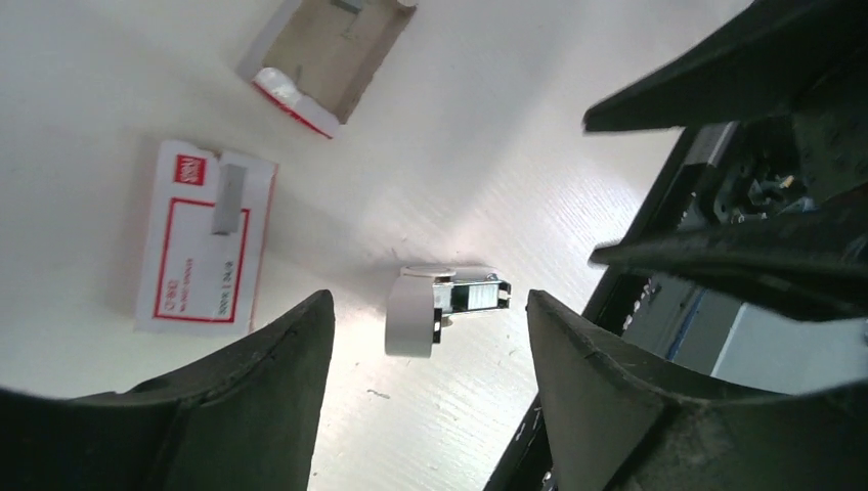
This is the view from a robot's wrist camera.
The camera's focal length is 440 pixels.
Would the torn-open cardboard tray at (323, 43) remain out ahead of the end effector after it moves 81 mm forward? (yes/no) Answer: Yes.
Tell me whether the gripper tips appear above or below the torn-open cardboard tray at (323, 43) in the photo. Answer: Below.
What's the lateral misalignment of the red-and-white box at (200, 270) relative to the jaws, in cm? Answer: 8.2 cm to the left.
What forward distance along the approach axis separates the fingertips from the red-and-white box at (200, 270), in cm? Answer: 1.2 cm.
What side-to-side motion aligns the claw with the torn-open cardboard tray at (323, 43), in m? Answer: 0.046 m to the left.
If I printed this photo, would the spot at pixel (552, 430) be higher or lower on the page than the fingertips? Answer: Lower.
